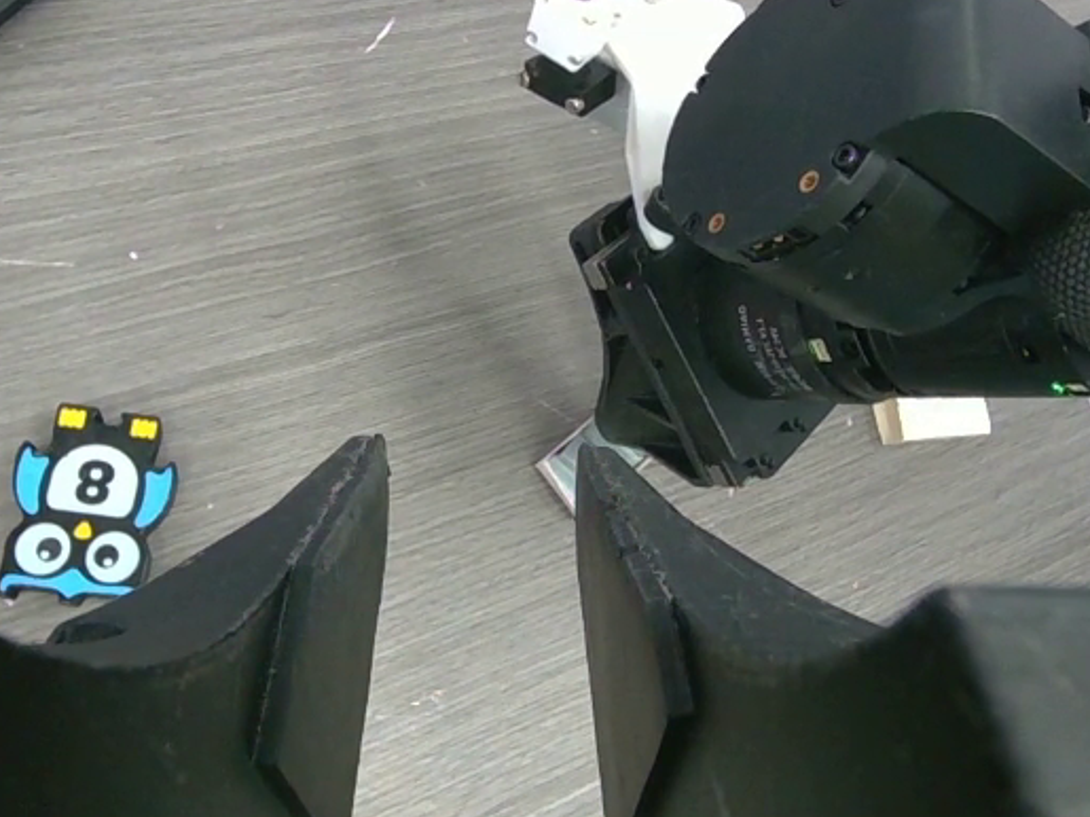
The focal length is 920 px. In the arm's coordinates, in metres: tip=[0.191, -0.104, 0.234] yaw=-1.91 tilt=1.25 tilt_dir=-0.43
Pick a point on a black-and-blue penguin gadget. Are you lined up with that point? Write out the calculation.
Black-and-blue penguin gadget: pixel (92, 483)
Going straight down, the gripper lands at: (324, 591)
Error right in the image ≈ -0.087 m
Error up in the image ≈ 0.032 m
Image right, in the arm's axes = (cos(yaw), sin(yaw)) = (cos(-1.91), sin(-1.91)) = (-0.333, -0.943)
Image up, in the arm's axes = (-sin(yaw), cos(yaw)) = (0.943, -0.333)
Move = error right × image right + error up × image up = -0.087 × (-0.333, -0.943) + 0.032 × (0.943, -0.333) = (0.059, 0.071) m
Target = tip + move = (0.191, -0.104) + (0.059, 0.071) = (0.250, -0.033) m
Length of the move = √(0.059² + 0.071²) = 0.092 m
Lined up (within 0.02 m)? 0.092 ≥ 0.02, so no
